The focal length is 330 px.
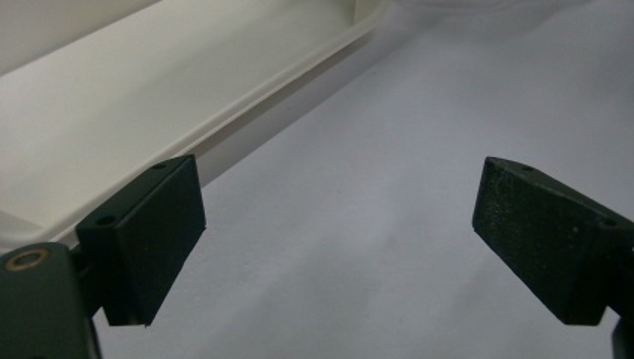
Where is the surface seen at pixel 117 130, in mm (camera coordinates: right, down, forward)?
(-122, -30, 197)

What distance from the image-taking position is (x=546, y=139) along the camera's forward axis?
168 millimetres

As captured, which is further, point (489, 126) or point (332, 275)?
point (489, 126)

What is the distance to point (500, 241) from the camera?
92 mm

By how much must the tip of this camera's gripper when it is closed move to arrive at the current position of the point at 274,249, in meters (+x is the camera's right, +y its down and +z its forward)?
(-0.024, 0.036, 0.038)

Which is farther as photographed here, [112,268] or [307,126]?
[307,126]

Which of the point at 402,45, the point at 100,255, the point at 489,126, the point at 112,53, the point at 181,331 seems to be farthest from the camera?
the point at 112,53

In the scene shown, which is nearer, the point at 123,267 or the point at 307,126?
the point at 123,267

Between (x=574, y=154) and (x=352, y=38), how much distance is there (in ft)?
0.44

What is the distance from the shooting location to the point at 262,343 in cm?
12.4

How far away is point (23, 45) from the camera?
0.24 m

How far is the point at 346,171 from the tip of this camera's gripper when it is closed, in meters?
0.06

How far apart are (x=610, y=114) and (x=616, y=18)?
9.9 centimetres

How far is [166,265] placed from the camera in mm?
78

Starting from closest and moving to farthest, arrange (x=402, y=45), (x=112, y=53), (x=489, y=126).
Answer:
(x=489, y=126), (x=402, y=45), (x=112, y=53)

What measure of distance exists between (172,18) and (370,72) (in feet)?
0.57

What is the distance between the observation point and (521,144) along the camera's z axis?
0.17m

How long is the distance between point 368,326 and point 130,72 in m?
0.23

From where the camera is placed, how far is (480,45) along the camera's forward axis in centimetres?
21.5

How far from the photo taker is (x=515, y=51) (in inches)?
8.23

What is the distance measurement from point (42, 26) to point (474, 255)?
0.33 m

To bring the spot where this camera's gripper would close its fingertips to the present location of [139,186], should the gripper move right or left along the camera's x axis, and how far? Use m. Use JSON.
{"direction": "left", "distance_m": 0.047}

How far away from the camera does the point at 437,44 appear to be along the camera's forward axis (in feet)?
0.72

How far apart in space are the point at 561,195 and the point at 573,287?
20 millimetres

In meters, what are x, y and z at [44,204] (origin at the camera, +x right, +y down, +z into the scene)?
(-0.144, 0.013, 0.170)

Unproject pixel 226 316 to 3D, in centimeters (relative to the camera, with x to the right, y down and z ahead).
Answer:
(-3.7, 5.5, 13.1)

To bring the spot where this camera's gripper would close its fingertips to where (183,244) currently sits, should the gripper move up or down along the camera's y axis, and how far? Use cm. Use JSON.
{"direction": "down", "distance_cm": 2.2}
